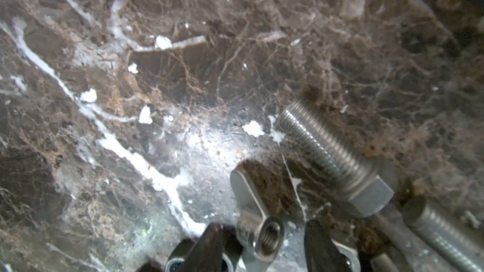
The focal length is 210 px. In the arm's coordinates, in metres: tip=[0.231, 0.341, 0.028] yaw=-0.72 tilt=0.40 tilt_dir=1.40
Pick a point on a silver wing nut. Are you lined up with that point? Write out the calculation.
Silver wing nut: pixel (261, 238)
Spot straight below the gripper: (262, 232)
Error right in the image ≈ 0.000 m
Error up in the image ≈ -0.003 m
Image right, in the arm's axes = (cos(yaw), sin(yaw)) = (cos(-0.72), sin(-0.72)) = (0.752, -0.659)
Image up, in the arm's axes = (-sin(yaw), cos(yaw)) = (0.659, 0.752)
Move = error right × image right + error up × image up = 0.000 × (0.752, -0.659) + (-0.003) × (0.659, 0.752) = (-0.002, -0.002) m
New position = tip + move = (0.231, 0.341) + (-0.002, -0.002) = (0.229, 0.339) m
Distance to move = √((-0.002)² + (-0.002)²) = 0.003 m
Lined up (within 0.02 m)? 0.003 < 0.02, so yes
